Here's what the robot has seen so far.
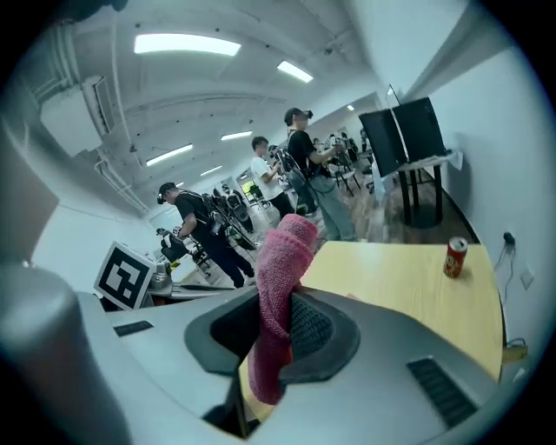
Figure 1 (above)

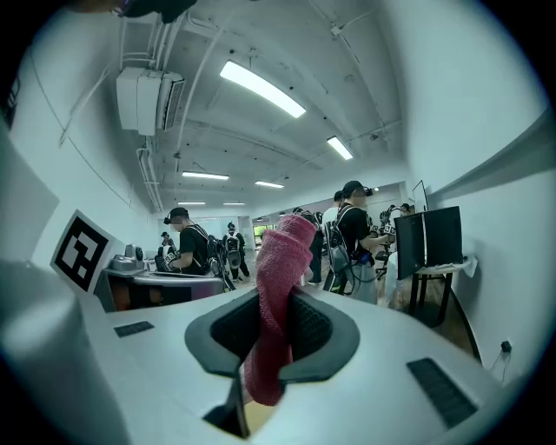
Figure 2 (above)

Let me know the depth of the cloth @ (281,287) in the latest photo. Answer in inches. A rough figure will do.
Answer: around 3 inches
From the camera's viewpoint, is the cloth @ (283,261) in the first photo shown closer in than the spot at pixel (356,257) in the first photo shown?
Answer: yes
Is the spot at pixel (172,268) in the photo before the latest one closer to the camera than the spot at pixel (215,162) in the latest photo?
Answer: yes
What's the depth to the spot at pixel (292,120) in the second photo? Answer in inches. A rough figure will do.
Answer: around 95 inches
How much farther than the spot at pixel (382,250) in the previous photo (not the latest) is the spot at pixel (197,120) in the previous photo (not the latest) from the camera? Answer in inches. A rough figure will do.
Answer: around 95 inches
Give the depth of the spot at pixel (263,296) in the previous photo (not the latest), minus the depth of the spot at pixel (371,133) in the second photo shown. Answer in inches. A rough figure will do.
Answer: -89 inches
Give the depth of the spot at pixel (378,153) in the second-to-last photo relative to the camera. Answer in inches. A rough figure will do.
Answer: around 29 inches
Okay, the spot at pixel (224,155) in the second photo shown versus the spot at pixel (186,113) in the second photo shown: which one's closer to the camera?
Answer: the spot at pixel (186,113) in the second photo shown
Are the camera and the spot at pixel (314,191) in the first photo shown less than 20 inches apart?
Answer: no
